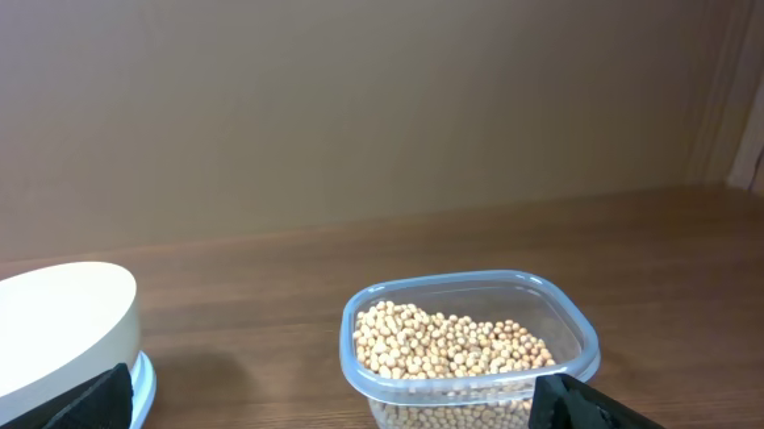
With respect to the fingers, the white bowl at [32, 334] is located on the left.
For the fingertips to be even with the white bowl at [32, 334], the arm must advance 22.0 cm.
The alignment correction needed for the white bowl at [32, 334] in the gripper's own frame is 26.4 cm left and 15.6 cm down.
